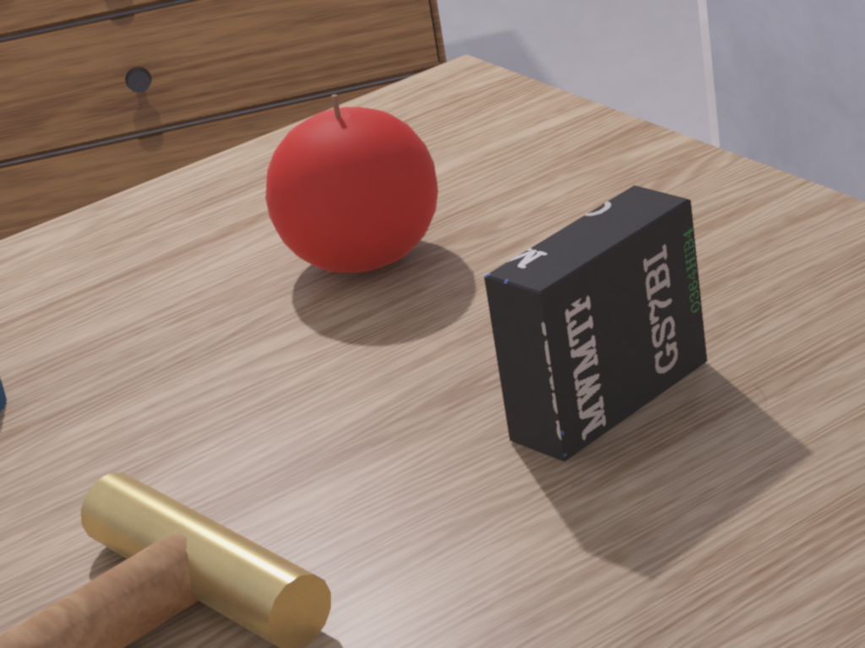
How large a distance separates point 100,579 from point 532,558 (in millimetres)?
147

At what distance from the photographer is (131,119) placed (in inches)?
87.93

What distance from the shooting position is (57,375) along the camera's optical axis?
35.01 inches

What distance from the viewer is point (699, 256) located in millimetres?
897

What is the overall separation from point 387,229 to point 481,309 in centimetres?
5.5

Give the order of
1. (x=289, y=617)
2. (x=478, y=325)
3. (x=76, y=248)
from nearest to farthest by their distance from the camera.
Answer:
(x=289, y=617) < (x=478, y=325) < (x=76, y=248)

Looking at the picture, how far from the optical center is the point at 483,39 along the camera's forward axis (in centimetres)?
312.5

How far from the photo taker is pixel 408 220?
902 mm

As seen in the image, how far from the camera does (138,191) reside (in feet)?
3.448

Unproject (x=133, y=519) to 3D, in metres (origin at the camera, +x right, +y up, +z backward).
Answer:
(-0.106, -0.069, -0.734)

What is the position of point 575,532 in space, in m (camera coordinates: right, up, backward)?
(0.050, -0.073, -0.727)

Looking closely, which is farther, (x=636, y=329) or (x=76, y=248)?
(x=76, y=248)

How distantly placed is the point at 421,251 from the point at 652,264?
0.188m

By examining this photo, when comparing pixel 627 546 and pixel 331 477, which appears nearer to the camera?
pixel 627 546

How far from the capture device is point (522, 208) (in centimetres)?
96.6

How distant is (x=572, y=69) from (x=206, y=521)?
2300 mm

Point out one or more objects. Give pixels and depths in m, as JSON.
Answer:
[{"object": "hammer", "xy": [173, 577], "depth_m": 0.705}]

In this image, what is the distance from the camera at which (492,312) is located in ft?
2.489
